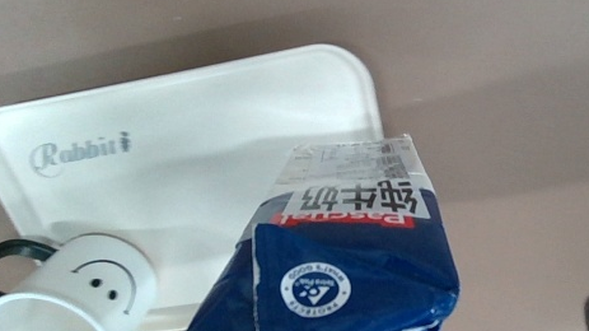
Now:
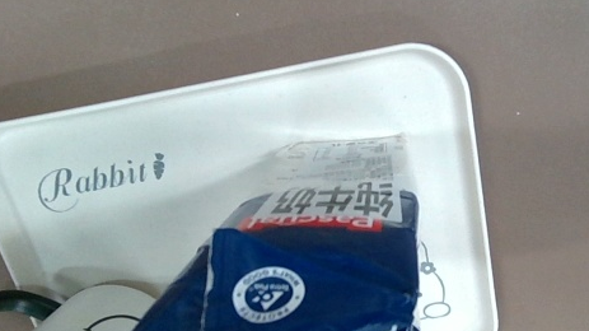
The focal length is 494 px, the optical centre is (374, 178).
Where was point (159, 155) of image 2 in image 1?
[124, 133]
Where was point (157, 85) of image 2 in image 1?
[118, 77]
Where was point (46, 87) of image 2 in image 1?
[28, 78]
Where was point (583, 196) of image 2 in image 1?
[476, 166]
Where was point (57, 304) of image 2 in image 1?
[54, 250]
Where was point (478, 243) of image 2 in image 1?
hidden
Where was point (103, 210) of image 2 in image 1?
[84, 177]
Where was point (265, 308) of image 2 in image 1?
moved
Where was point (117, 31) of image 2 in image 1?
[81, 32]
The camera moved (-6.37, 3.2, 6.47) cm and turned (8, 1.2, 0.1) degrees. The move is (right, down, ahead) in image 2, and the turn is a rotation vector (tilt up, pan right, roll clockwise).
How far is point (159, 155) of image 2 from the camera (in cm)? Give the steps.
In image 1: (124, 133)
Lens distortion: small
Without the rotation = (124, 133) rotated by (-8, -1.2, -0.1) degrees = (112, 202)
Disparity in x = 112 - 159 = -47 px
Pixels from centre = 112 - 374 = -262 px
Depth = (focal length * move right - pixels from centre * move ahead) / disparity = (494 * (-6.37) - (-262) * 6.47) / (-47) = (-3146.78 - (-1695.14)) / (-47) = -1451.64 / (-47) = 30.9 cm
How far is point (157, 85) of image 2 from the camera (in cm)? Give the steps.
In image 1: (118, 77)
Lens distortion: small
Without the rotation = (118, 77) rotated by (-8, -1.2, -0.1) degrees = (109, 147)
Disparity in y = 147 - 85 = 62 px
Pixels from centre = 147 - 178 = -31 px
Depth = (focal length * move down - pixels from centre * move ahead) / disparity = (494 * 3.2 - (-31) * 6.47) / 62 = (1580.8 - (-200.57)) / 62 = 1781.37 / 62 = 28.7 cm
